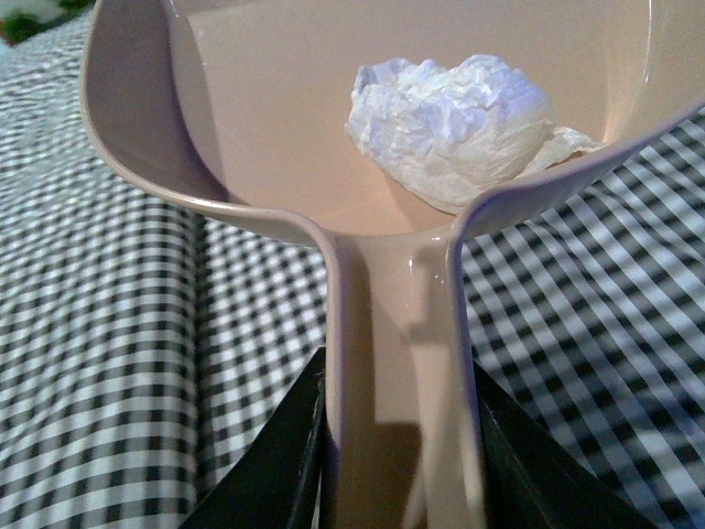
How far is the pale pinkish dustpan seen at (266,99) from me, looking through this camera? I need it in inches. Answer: Somewhere near 7.9 inches.
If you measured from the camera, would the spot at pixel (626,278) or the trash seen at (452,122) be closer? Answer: The trash seen at (452,122) is closer.
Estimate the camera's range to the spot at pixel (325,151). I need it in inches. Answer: Maybe 7.4 inches.
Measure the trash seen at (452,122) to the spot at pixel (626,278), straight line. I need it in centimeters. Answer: approx 24.1 centimeters
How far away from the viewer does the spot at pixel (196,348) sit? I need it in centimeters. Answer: 39.8 centimeters, roughly.
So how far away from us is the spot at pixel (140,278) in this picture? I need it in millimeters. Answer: Roughly 394 millimeters.
